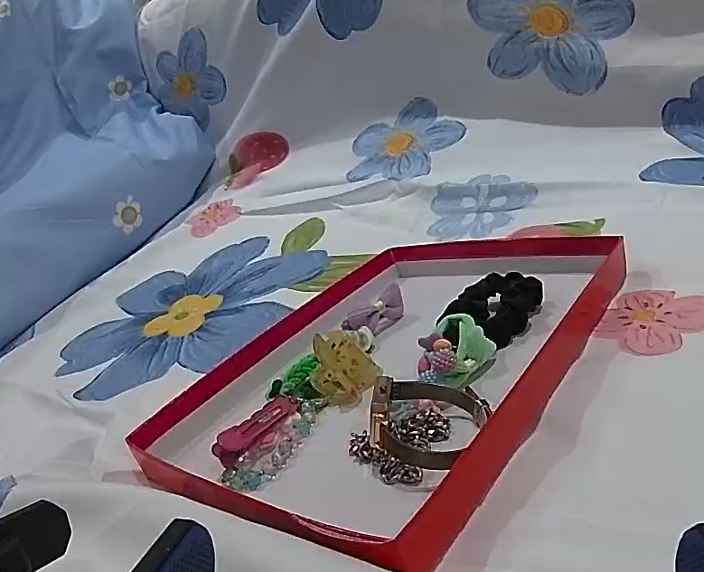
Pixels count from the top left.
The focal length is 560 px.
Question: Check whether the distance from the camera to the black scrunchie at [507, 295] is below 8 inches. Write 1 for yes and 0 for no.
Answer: 0

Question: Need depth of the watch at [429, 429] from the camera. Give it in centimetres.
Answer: 26.3

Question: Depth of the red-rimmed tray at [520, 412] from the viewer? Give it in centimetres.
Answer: 23.3

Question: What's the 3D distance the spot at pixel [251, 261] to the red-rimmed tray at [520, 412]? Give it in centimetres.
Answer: 41.1

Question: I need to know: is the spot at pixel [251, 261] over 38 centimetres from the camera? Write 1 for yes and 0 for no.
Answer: 1

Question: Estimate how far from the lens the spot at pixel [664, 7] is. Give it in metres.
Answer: 0.488

